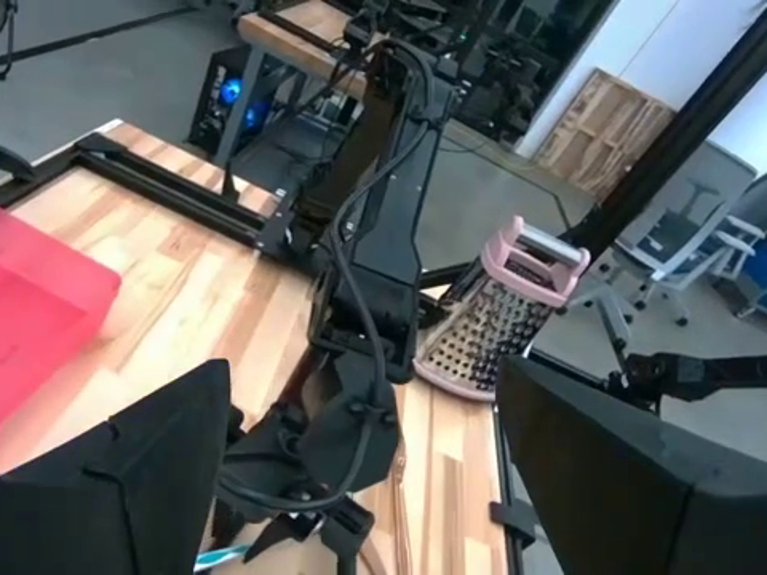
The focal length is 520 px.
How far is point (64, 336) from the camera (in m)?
0.52
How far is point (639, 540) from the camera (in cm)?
6.7
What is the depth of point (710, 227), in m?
2.80
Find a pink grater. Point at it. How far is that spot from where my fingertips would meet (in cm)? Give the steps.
Where the fingertips would meet: pixel (372, 383), depth ≈ 11.0 cm
Pink grater: pixel (521, 288), depth ≈ 64.9 cm
Ahead = object depth - fingertip depth = 64.9 - 11.0 = 53.9 cm
Right of the fingertips ≈ 23.7 cm
Down from the fingertips ≈ -2.5 cm
Straight-line distance = sqrt(ahead^2 + right^2 + down^2) = sqrt(53.9^2 + 23.7^2 + (-2.5)^2) = 58.9 cm
